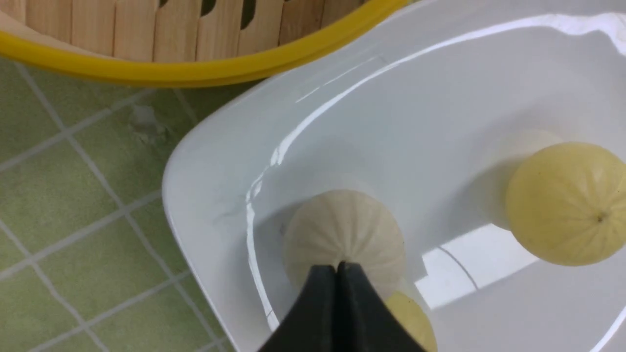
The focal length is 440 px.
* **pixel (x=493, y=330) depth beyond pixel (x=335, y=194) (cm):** 5.1
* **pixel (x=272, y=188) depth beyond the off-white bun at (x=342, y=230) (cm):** 2.7
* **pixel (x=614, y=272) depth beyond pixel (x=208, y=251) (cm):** 4.9
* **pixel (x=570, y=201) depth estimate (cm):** 18.0
